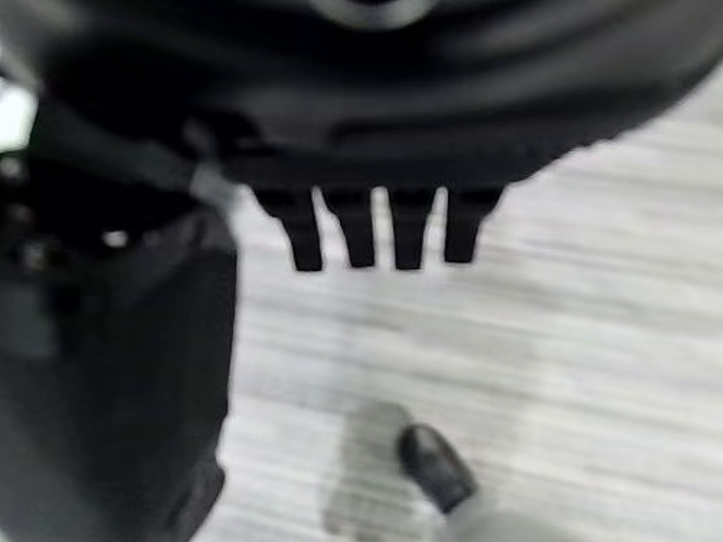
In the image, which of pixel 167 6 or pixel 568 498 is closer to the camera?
pixel 167 6

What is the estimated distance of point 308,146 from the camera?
64 millimetres

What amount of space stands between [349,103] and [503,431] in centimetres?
54.9

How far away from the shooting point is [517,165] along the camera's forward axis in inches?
2.55

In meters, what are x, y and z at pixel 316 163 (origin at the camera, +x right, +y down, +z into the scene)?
(-0.007, -0.016, 0.067)

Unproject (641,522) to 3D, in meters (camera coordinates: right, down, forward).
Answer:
(0.321, 0.289, 0.464)

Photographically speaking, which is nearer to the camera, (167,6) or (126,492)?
(167,6)

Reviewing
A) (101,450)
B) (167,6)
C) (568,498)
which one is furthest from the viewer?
(568,498)

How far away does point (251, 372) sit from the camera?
639 millimetres

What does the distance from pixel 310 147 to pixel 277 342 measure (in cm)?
60.0

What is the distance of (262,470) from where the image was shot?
0.597 metres

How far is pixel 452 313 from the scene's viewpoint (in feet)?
1.897

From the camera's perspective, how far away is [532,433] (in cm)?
51.6

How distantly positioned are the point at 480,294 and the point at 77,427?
54.6 centimetres

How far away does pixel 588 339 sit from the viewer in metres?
0.526

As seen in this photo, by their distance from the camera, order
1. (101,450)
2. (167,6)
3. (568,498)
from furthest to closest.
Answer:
1. (568,498)
2. (101,450)
3. (167,6)

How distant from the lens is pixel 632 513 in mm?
468

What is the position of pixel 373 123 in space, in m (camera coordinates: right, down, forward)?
(0.002, -0.019, 0.058)

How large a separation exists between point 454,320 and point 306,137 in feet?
1.764

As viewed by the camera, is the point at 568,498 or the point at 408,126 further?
the point at 568,498

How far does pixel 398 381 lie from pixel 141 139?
1.774 feet

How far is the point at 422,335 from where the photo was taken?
0.583 metres
